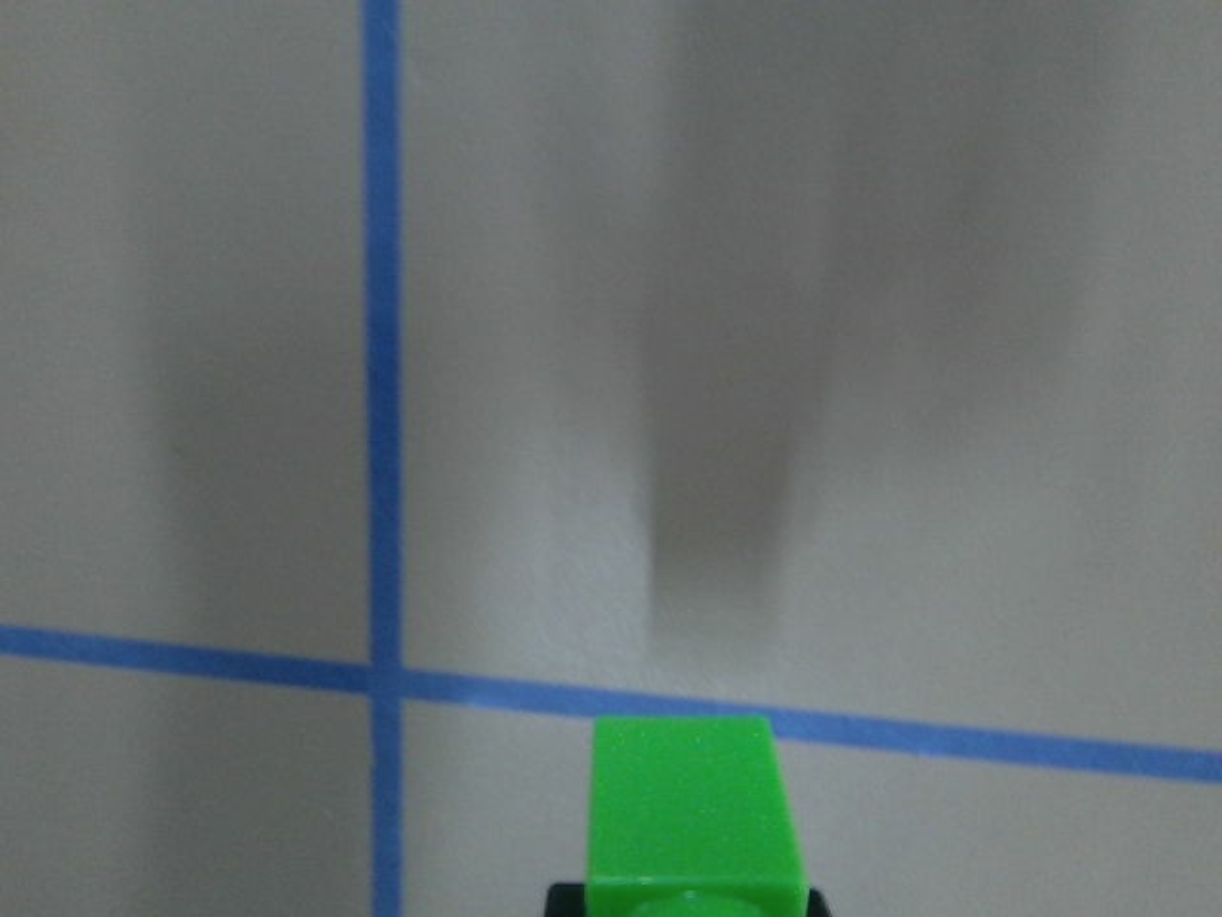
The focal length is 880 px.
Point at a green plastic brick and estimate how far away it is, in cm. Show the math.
Location: (694, 839)
Endpoints: (590, 816), (789, 816)
Size in the image = 789 - 590 = 199 px
Real size ≈ 3.3 cm
Depth = focal length * real size / size in the image = 880 * 3.3 / 199 = 14.6 cm
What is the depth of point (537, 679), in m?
0.261
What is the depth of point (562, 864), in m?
0.274
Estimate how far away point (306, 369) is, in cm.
24.7
